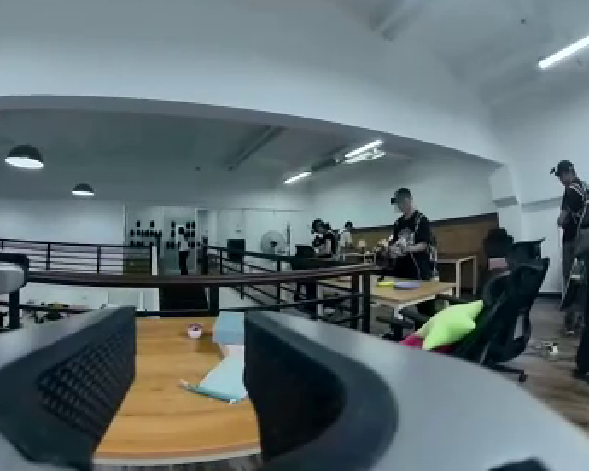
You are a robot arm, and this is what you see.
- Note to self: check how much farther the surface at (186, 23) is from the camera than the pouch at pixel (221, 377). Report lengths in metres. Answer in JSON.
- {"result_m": 0.64}
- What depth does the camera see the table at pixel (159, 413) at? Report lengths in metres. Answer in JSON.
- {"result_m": 0.57}
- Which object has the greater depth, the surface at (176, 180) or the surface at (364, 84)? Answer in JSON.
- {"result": "surface at (176, 180)"}
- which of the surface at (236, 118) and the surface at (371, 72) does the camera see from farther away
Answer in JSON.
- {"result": "surface at (371, 72)"}
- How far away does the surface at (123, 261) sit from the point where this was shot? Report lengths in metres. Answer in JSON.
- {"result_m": 5.77}
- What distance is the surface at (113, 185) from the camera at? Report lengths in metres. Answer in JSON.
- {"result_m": 5.05}
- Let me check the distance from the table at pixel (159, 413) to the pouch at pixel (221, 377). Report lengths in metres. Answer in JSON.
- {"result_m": 0.23}
